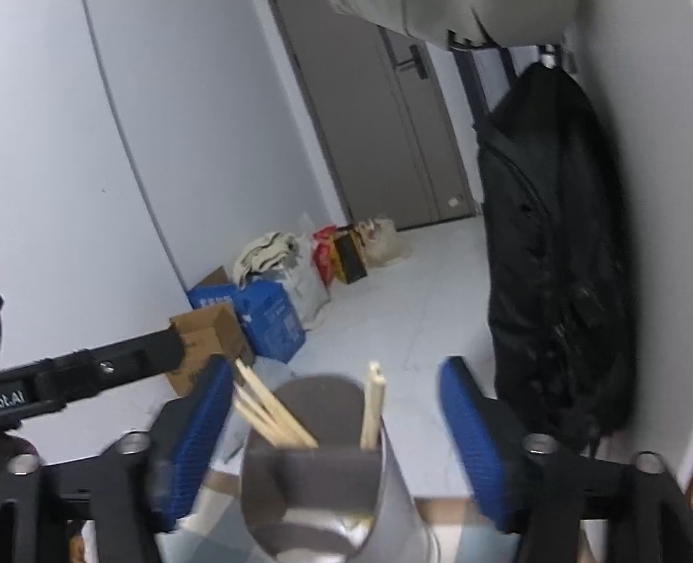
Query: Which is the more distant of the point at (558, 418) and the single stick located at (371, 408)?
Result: The point at (558, 418).
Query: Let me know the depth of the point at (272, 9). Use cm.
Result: 213.6 centimeters.
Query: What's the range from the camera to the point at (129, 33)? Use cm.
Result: 123.0 centimeters.
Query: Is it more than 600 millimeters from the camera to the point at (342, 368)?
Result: Yes.
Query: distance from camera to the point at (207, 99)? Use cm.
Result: 166.8 centimeters.
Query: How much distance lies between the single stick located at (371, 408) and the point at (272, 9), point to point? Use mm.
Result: 2695 millimeters.
